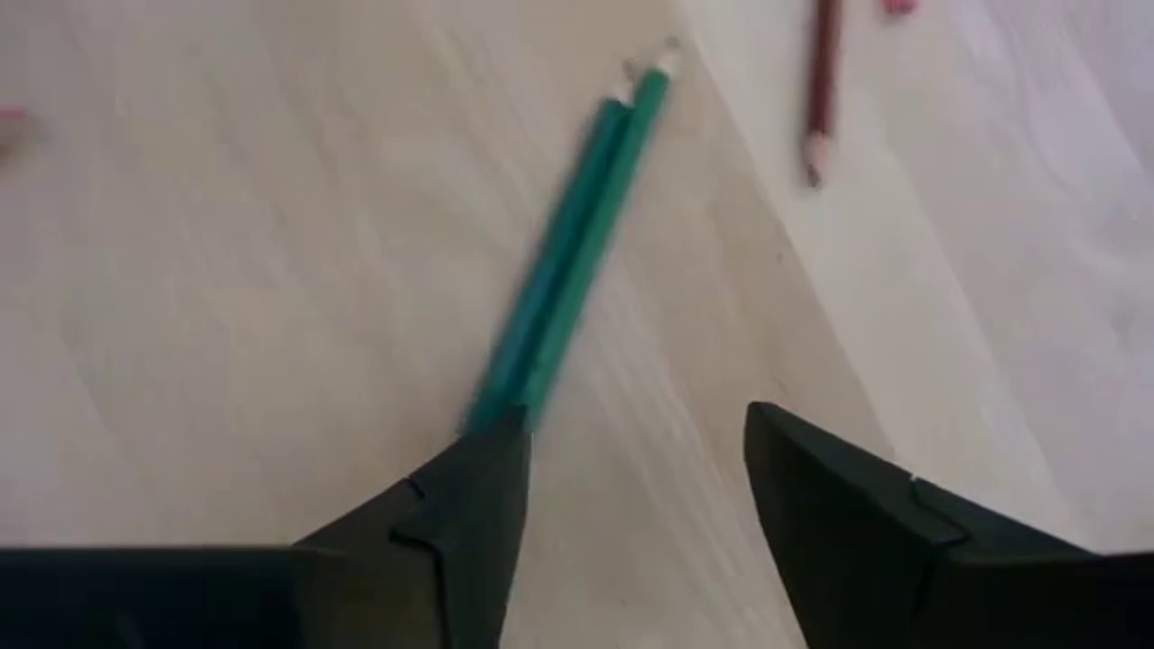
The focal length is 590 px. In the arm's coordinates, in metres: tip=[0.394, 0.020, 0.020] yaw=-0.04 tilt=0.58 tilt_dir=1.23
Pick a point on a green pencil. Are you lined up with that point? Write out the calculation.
Green pencil: at (655, 82)
Where the gripper would land: (600, 431)
Gap right in the image ~ 0.014 m
Gap up in the image ~ 0.092 m
Image right, in the arm's axes = (cos(yaw), sin(yaw)) = (cos(-0.04), sin(-0.04)) = (0.999, -0.040)
Image up, in the arm's axes = (-sin(yaw), cos(yaw)) = (0.040, 0.999)
Move = gap right * image right + gap up * image up = 0.014 * (0.999, -0.040) + 0.092 * (0.040, 0.999) = (0.018, 0.091) m
Target = tip + move = (0.394, 0.020) + (0.018, 0.091) = (0.412, 0.111) m
Length of the move = sqrt(0.018**2 + 0.091**2) = 0.093 m
Lined up (within 0.02 m)? 0.093 >= 0.02, so no
